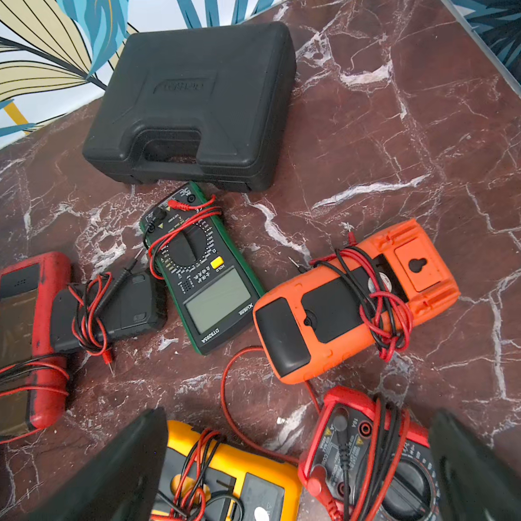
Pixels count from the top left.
Pulling the red multimeter at [14, 415] toward the side edge of the photo it's closest to: left or right?
=> left
If the green multimeter at [214, 286] were pushed sideways until it fit snugly against the orange multimeter at [313, 330], which way would it travel in the photo, right or left?
=> right
To shrink the gap between the green multimeter at [214, 286] and the red multimeter at [14, 415], which way in the picture should the green multimeter at [214, 286] be slid, right or left?
=> left
